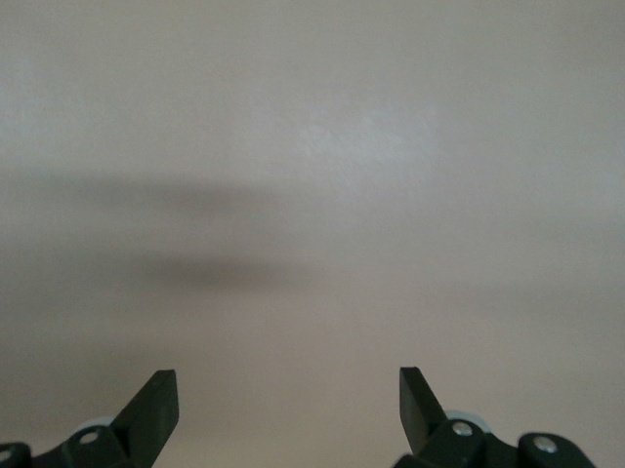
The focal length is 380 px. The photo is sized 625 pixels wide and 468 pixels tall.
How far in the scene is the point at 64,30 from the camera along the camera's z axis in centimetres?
37.2

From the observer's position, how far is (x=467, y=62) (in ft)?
1.331

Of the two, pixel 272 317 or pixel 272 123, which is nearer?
pixel 272 123

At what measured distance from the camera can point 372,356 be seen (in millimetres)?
462

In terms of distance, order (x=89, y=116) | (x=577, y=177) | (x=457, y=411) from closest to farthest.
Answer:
1. (x=89, y=116)
2. (x=577, y=177)
3. (x=457, y=411)

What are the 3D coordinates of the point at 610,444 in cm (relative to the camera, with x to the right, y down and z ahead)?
(40.4, 28.5, 51.3)

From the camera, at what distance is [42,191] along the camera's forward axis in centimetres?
39.9

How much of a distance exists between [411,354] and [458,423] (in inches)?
14.99

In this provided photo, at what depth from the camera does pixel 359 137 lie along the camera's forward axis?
412 millimetres

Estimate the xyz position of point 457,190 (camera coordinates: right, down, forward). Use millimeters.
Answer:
(163, -52, 431)

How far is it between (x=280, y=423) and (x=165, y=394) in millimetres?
379

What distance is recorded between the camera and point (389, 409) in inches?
18.83

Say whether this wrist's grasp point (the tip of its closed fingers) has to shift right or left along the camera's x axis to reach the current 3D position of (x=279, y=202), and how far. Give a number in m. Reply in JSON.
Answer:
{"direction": "left", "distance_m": 0.028}

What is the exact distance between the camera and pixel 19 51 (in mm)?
373

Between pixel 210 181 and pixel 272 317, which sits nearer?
pixel 210 181

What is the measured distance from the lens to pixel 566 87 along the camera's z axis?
41.8 centimetres

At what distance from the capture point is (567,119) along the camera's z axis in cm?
42.5

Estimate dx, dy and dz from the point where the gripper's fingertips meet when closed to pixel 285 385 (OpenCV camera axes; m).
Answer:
(-0.025, 0.124, 0.298)

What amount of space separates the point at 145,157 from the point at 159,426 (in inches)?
13.10

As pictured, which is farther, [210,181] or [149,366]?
[149,366]

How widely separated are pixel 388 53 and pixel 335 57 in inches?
2.22

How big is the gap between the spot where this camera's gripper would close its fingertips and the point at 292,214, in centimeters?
27.3

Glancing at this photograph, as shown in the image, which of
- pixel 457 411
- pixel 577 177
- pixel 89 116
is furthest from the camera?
pixel 457 411

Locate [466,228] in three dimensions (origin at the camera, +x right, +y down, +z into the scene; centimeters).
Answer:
(17.7, -0.8, 44.0)

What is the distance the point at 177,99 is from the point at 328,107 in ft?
0.521

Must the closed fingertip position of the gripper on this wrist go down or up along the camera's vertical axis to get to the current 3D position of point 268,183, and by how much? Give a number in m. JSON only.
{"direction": "up", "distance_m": 0.117}

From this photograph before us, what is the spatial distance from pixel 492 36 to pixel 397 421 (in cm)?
46.9
